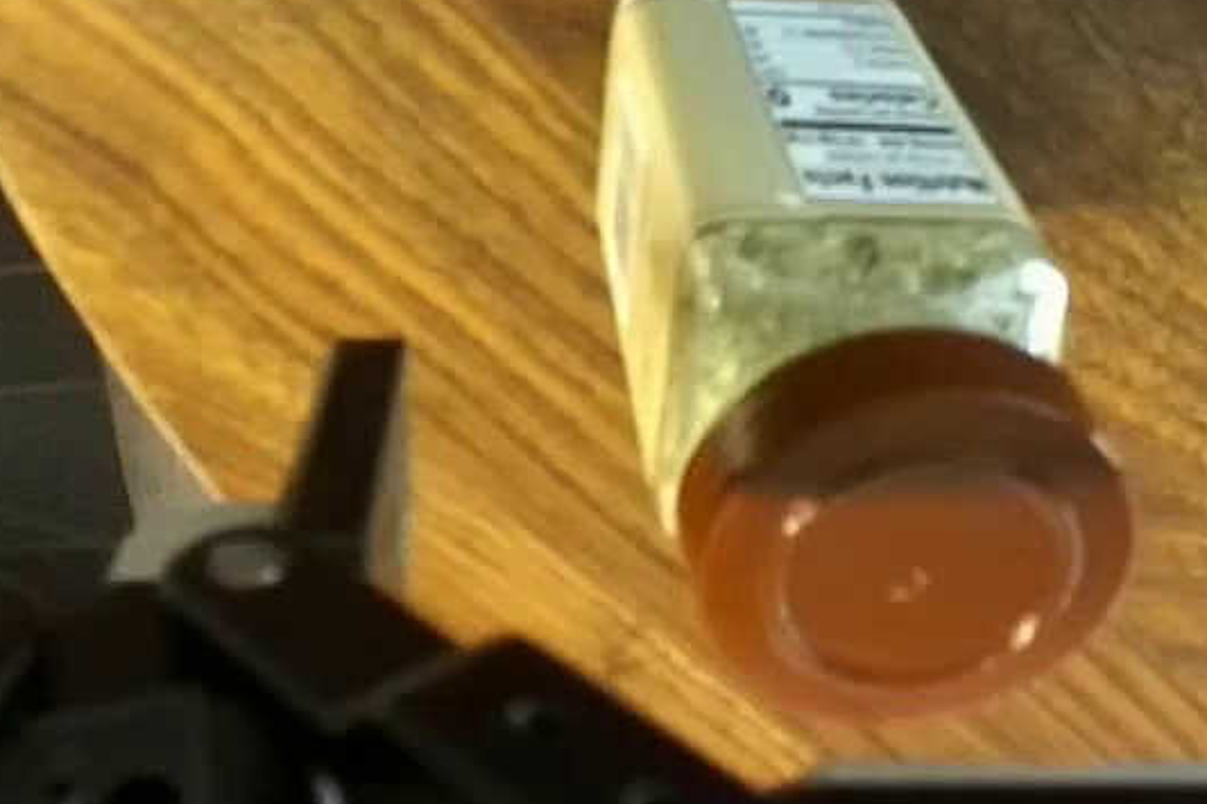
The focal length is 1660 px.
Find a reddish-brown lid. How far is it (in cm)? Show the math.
Pixel: (904, 512)
Edges: (695, 592), (1103, 456)
Apparent size = sqrt((1103 - 695)**2 + (592 - 456)**2) = 430 px
Physical size ~ 4.2 cm
Distance = focal length * physical size / apparent size = 1660 * 4.2 / 430 = 16.2 cm
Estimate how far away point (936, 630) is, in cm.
16.8
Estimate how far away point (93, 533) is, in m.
1.71
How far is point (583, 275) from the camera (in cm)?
27.0
